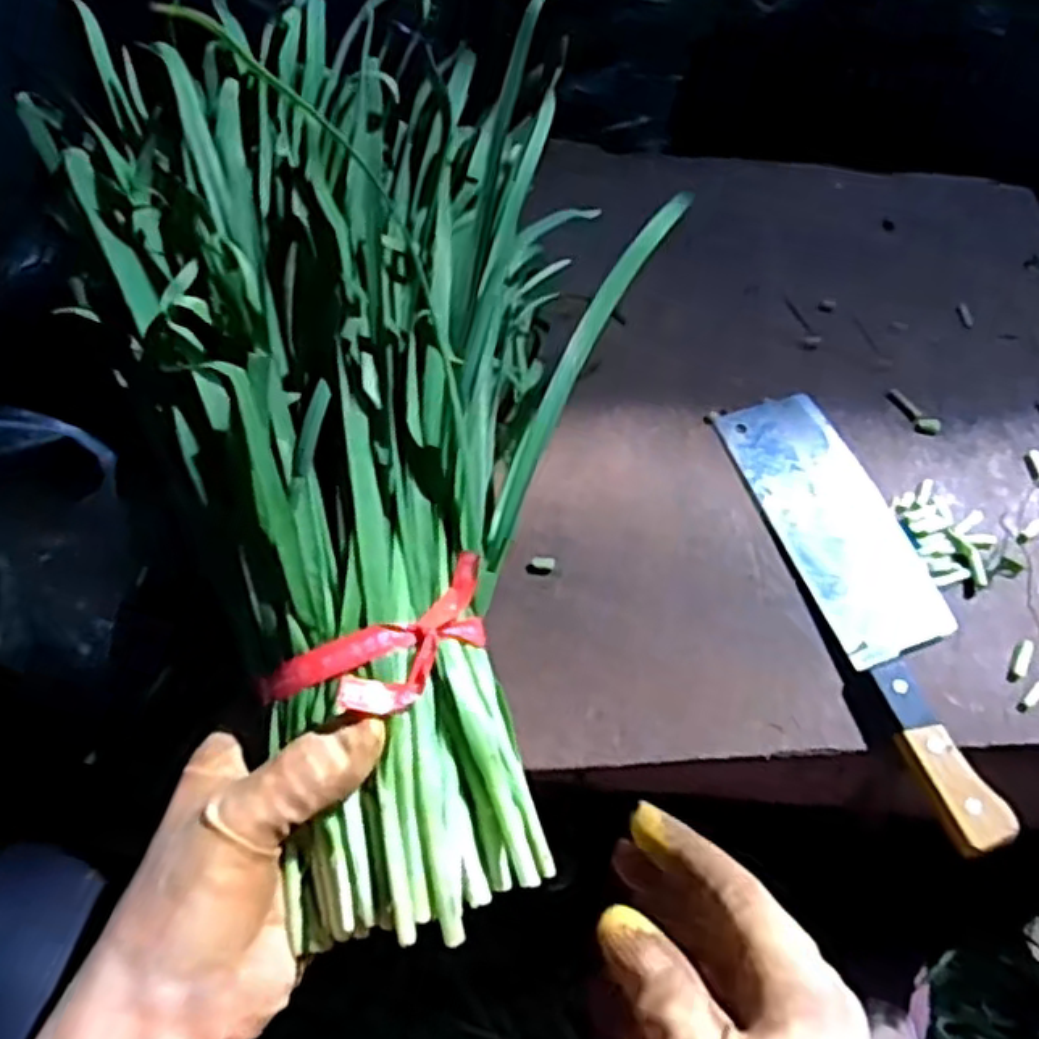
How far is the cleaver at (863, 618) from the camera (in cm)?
51.6
